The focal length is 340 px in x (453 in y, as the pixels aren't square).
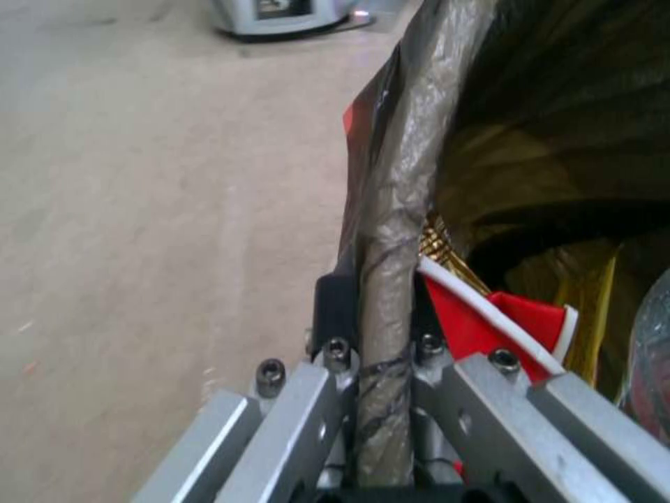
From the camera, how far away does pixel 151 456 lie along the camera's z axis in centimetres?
37.8

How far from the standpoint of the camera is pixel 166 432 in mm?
393

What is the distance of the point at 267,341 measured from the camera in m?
0.45
